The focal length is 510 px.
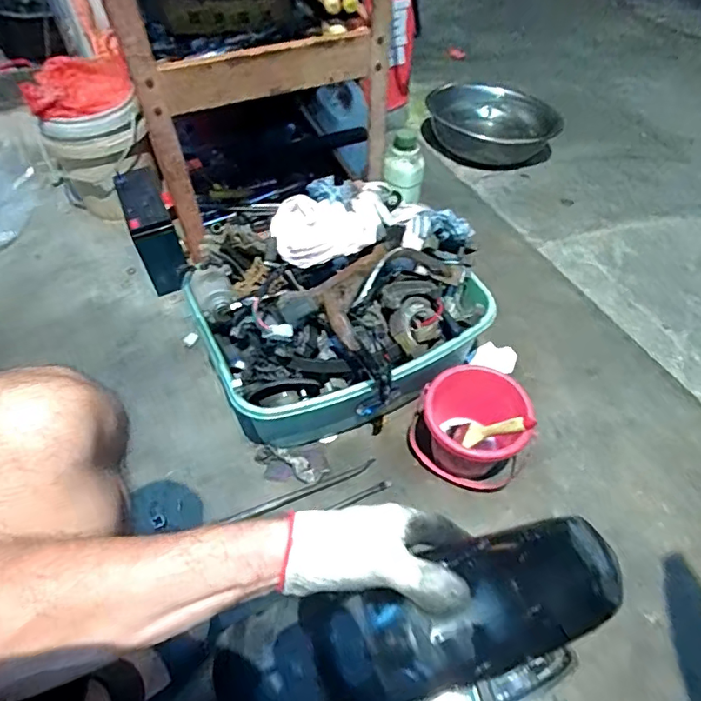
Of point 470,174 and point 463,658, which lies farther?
point 470,174

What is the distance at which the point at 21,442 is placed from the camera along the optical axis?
0.327 meters

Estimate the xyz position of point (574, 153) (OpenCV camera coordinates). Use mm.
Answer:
(651, -572, 1489)

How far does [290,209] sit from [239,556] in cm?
54.0

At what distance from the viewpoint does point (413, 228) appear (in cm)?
76.0

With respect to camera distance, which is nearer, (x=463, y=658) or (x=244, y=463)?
(x=463, y=658)

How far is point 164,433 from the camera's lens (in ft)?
2.879

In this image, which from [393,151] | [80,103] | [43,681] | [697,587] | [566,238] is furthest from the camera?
[566,238]

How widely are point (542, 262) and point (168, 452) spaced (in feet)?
2.821

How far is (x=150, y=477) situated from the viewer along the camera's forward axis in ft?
2.718

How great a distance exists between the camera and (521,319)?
100.3cm

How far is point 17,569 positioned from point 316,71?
709 millimetres

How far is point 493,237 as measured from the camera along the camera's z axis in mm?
1141

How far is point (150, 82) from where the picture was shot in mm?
658

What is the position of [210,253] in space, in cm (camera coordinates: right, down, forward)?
(-22.9, -15.9, 83.9)

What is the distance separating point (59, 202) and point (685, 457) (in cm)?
146.3

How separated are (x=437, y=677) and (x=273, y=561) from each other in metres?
0.128

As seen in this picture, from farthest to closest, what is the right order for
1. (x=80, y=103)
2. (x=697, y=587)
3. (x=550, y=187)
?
(x=550, y=187)
(x=80, y=103)
(x=697, y=587)

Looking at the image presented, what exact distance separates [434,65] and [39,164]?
5.178 ft

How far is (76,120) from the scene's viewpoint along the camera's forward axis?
3.286 ft

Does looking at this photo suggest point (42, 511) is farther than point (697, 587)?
No

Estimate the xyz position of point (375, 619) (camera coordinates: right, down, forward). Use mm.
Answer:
(17, 186, 355)

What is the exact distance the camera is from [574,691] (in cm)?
62.9
